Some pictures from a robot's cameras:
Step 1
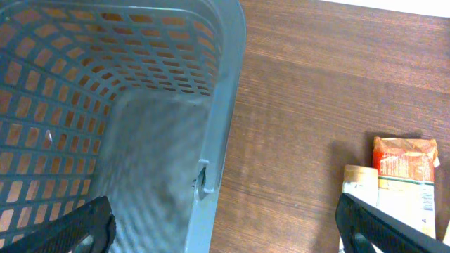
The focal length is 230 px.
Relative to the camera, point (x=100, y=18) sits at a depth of 24.2 centimetres.
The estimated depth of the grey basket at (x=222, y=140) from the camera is 14.4 centimetres.
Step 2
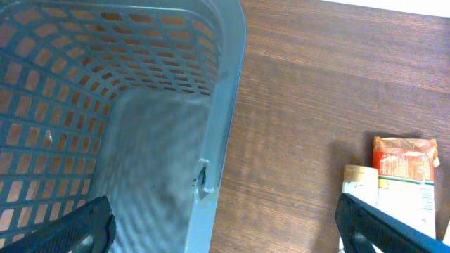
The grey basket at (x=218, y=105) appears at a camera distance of 14.9 centimetres.
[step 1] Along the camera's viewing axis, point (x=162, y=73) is 35.1 centimetres out.
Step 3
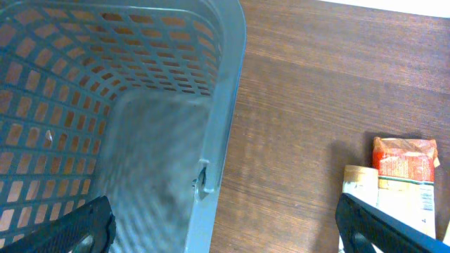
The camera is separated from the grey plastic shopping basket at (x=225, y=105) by 14.9 centimetres.
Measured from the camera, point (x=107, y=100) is 41.7 centimetres away.
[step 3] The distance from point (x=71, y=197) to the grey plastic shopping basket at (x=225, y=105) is 36.1 centimetres.
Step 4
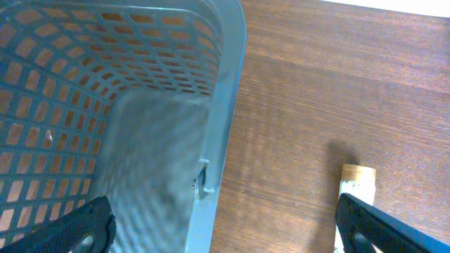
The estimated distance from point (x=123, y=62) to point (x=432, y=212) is 54.5 centimetres.
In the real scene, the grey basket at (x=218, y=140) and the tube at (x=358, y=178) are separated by 31.4 centimetres, point to point.
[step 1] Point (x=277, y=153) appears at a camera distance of 42.2 centimetres.
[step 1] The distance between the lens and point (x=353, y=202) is 8.4 centimetres.
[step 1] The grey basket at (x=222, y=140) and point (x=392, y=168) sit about 35.1 centimetres from each other.
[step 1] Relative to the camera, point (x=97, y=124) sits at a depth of 40.3 centimetres.
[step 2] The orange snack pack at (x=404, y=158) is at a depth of 36.1 centimetres.
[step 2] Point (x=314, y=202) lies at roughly 39.7 centimetres from the camera.
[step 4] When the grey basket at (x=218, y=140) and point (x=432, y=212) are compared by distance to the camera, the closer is the grey basket at (x=218, y=140).
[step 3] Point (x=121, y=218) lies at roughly 39.5 centimetres from the camera.
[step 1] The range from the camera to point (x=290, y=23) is 46.9 centimetres.
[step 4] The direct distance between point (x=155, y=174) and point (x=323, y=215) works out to 30.2 centimetres.
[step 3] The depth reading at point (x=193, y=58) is 29.2 centimetres.
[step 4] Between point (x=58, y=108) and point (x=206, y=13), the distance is 26.9 centimetres.
